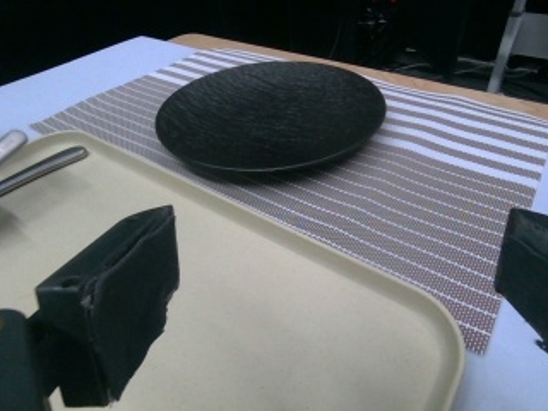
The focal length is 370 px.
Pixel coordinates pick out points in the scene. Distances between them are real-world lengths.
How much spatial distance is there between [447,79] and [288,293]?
5.527ft

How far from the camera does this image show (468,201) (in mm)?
257

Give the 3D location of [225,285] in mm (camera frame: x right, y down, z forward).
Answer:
(-28, 47, 221)

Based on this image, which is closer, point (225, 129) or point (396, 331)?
point (396, 331)

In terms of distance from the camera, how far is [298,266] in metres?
0.226

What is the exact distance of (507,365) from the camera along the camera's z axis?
0.561 ft

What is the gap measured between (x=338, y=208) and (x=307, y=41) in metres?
1.398

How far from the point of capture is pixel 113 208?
0.283 m

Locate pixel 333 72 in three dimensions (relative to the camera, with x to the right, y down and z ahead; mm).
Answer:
(63, -141, 392)

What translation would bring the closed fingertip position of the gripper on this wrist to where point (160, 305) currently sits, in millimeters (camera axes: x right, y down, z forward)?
(-40, 15, -31)

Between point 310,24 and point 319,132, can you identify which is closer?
point 319,132

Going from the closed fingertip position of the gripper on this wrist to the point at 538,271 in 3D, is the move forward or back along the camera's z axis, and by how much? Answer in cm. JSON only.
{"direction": "back", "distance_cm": 4.1}

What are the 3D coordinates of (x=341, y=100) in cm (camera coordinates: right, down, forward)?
(6.6, -10.2, 35.8)

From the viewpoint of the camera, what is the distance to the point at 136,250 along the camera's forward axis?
0.230ft

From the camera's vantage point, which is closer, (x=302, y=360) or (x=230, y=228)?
(x=302, y=360)

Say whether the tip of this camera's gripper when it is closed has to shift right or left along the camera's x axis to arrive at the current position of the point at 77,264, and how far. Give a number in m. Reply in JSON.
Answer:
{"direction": "left", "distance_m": 0.050}

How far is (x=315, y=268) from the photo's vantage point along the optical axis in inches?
8.78

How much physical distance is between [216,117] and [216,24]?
1.321 metres

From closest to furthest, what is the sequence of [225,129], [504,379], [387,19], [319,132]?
[504,379]
[319,132]
[225,129]
[387,19]

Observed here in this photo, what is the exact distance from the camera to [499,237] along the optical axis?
231mm

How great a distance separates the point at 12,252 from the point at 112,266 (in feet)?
0.797

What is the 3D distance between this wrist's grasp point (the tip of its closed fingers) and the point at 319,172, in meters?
0.191

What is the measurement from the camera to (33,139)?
378 mm

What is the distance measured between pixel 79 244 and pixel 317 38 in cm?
143.4

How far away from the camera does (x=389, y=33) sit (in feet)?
5.938

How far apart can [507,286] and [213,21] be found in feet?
5.332

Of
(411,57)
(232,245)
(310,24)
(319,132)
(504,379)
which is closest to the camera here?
(504,379)
